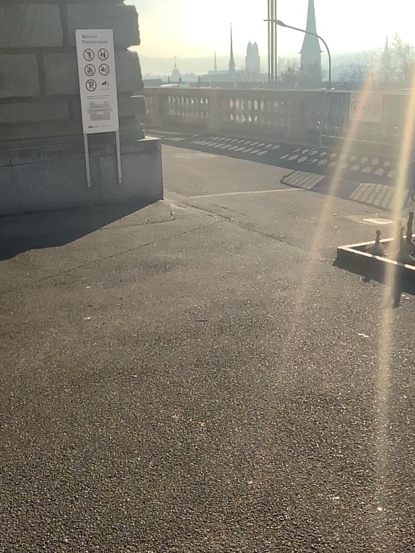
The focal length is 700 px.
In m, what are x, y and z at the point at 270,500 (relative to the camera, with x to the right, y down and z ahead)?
(0.22, 0.79, 2.58)

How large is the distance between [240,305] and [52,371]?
4.67 ft

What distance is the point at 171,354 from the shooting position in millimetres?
3867

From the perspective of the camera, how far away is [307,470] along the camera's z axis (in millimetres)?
2768

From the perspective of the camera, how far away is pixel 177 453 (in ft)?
9.50

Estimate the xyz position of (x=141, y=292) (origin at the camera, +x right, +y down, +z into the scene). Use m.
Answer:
(-0.45, 0.11, 4.83)

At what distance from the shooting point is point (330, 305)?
4.56m

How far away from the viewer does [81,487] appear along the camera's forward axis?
2.67 meters

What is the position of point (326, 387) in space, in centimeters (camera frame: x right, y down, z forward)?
(57, 53, 346)

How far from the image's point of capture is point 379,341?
3286 millimetres

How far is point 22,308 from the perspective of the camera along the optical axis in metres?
4.56

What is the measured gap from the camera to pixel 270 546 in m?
2.34

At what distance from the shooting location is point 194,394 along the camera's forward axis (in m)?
3.42
